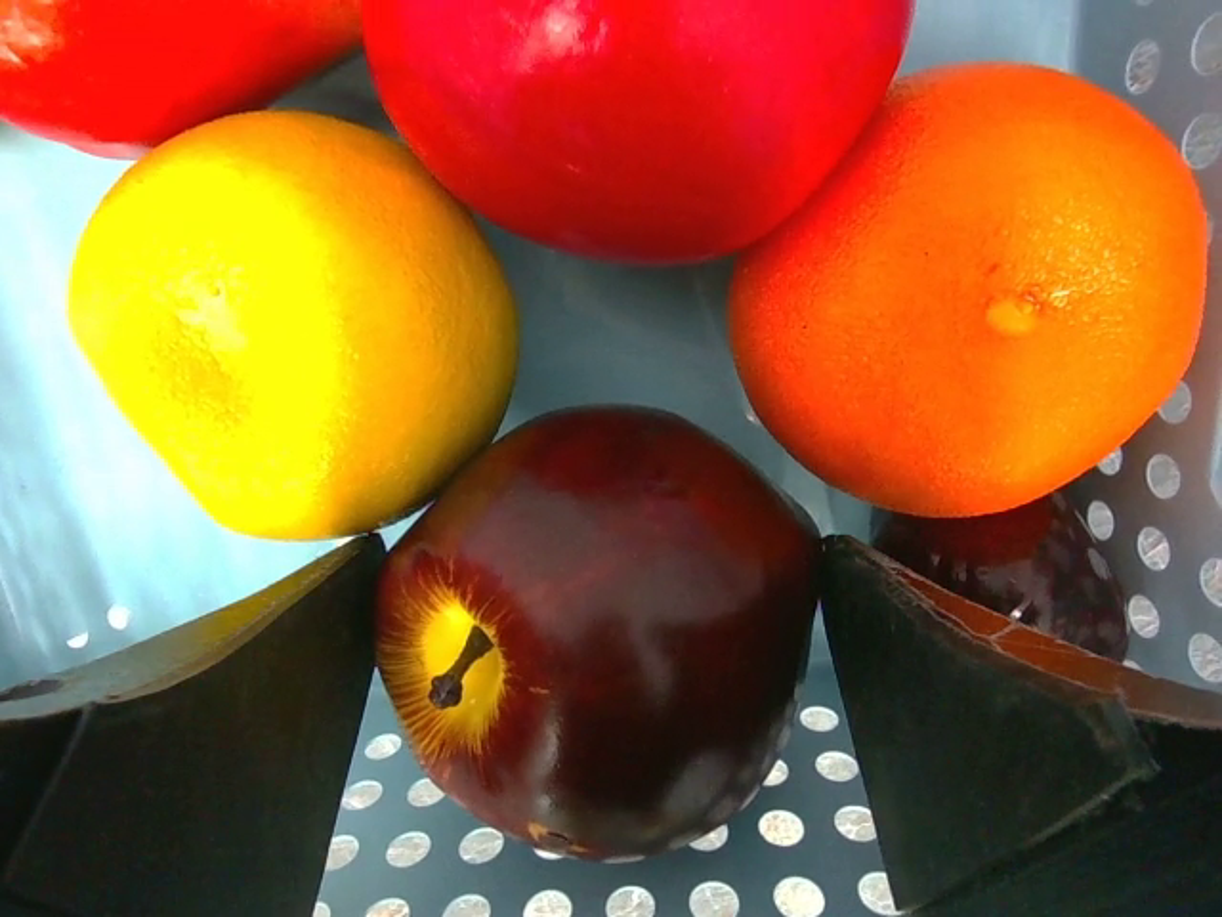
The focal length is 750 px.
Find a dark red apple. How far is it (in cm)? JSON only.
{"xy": [600, 600], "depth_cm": 10.9}
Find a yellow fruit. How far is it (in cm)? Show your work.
Position in the image: (294, 316)
Edge pixels: (155, 151), (442, 484)
Span in the image = √((442 − 155)² + (484 − 151)²) = 440 px
Physical span ≈ 6.9 cm
Distance = focal length × physical span / span in the image = 750 × 6.9 / 440 = 11.8 cm
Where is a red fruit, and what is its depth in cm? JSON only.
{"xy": [613, 128], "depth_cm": 9.4}
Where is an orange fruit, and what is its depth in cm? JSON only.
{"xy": [969, 316], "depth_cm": 11.3}
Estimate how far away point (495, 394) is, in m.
0.137
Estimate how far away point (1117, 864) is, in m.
0.065
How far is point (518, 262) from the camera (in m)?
0.168
